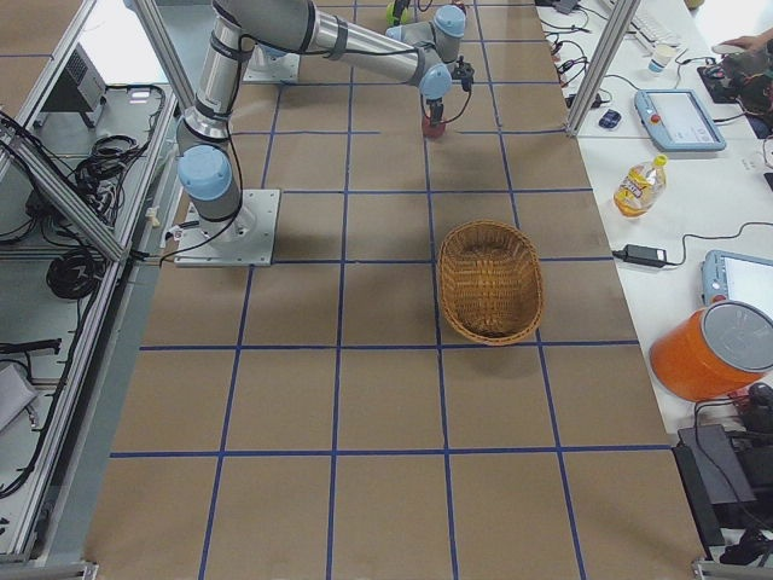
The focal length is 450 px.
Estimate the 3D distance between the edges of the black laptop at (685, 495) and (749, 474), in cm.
13.5
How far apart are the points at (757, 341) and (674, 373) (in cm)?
17.5
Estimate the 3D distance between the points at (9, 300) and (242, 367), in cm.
149.8
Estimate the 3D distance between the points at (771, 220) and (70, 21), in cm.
250.4
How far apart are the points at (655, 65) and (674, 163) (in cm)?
47.3
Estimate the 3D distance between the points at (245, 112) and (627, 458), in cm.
143.7
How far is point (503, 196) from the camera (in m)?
1.284
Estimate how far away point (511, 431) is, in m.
0.962
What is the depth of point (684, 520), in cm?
87.5
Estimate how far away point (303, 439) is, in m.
0.957
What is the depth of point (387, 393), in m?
1.006
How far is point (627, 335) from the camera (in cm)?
106.5
